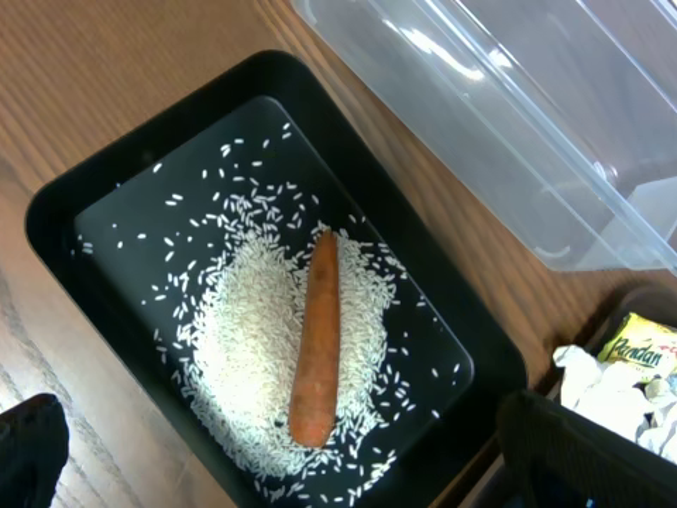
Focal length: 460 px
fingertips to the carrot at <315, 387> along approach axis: 133 mm
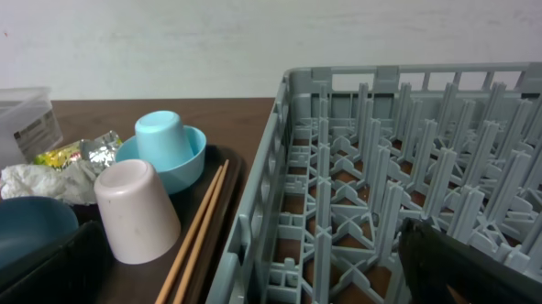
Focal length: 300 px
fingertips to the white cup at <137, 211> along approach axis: 141 mm
